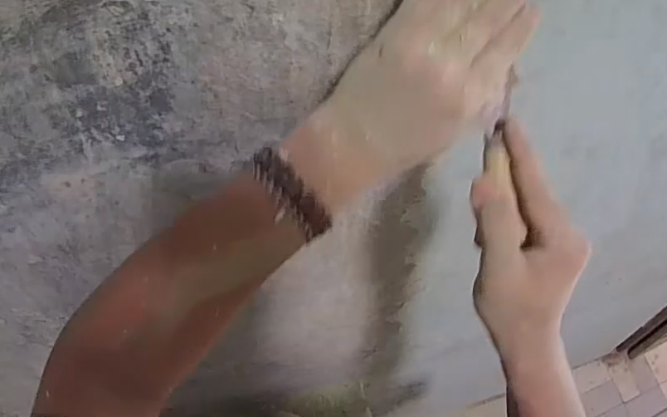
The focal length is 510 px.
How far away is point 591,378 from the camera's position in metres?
1.63

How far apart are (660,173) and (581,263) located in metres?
0.44

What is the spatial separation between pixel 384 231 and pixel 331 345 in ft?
0.96

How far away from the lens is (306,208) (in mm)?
277

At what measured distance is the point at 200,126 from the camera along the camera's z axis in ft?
1.09

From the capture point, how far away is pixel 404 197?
0.47 metres

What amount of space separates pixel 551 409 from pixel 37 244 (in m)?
0.41

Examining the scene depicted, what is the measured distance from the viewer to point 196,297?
0.874 ft

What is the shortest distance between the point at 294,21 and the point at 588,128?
1.035 feet

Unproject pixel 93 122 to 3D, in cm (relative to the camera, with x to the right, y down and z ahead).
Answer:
(-15.6, -5.4, 30.1)

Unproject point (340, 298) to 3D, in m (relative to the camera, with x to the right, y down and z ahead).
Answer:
(0.007, 0.105, 0.598)

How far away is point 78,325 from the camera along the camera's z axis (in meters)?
0.26

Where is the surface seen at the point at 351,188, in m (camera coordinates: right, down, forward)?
(0.010, -0.011, 0.284)

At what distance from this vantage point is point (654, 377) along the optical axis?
1.61 meters

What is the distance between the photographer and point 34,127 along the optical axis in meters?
0.29

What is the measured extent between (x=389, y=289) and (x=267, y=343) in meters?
0.19

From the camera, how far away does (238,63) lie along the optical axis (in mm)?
301
